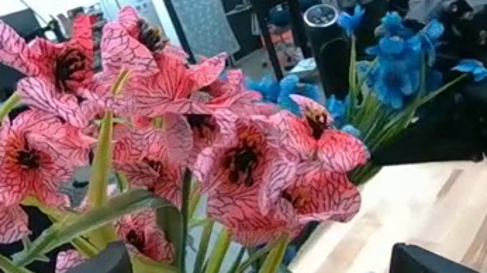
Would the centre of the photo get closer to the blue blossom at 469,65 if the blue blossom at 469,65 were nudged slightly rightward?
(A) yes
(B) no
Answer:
B
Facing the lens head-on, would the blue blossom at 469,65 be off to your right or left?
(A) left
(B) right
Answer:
A
